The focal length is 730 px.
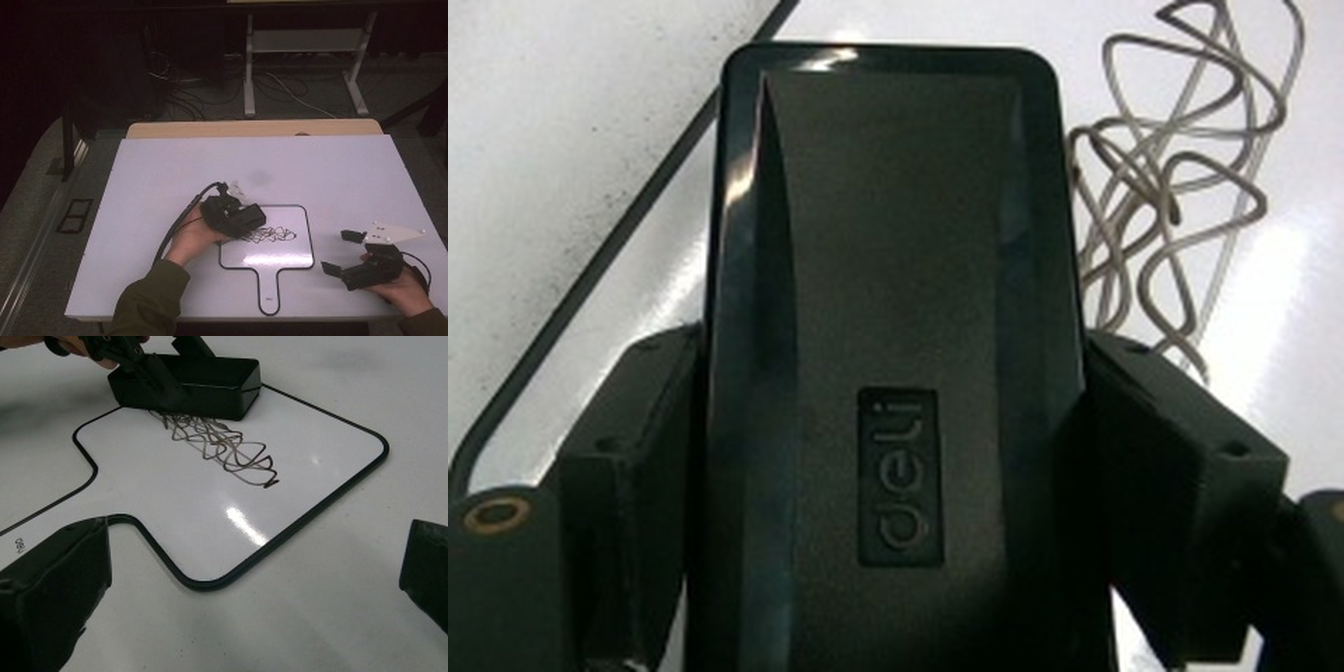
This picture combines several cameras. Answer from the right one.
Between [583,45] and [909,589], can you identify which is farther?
[583,45]

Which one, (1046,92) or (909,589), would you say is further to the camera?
(1046,92)

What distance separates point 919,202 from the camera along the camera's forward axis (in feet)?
0.29

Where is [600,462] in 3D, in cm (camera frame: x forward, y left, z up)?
(6.3, 2.6, -1.1)

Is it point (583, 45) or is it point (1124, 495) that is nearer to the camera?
point (1124, 495)

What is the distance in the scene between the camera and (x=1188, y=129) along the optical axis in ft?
0.47

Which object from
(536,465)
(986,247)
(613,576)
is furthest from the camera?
(536,465)

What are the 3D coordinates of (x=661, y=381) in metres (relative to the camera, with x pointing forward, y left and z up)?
(0.078, 0.026, -0.005)

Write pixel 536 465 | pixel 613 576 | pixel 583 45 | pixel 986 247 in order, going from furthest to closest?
pixel 583 45 → pixel 536 465 → pixel 986 247 → pixel 613 576

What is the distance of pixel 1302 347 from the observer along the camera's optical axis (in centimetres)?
13.3

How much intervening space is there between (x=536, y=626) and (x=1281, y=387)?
12.2 cm

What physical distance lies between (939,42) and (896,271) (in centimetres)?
7.9

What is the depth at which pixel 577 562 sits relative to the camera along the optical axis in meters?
0.06

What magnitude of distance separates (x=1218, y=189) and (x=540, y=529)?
0.421ft

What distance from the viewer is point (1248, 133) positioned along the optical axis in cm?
14.6

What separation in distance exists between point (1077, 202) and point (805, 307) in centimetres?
7.3

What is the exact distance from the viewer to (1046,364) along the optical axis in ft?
0.28

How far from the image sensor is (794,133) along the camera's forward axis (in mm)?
88

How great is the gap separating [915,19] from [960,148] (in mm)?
69

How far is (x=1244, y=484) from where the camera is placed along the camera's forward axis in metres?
0.07

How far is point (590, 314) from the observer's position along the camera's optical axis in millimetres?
122

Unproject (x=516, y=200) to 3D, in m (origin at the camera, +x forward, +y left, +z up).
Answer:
(0.129, 0.071, 0.025)
